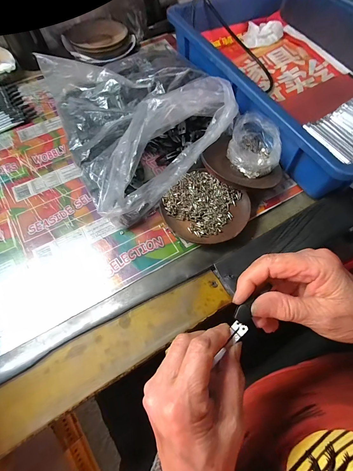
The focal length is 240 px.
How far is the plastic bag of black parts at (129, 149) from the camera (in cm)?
35.2
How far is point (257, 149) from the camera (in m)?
0.312
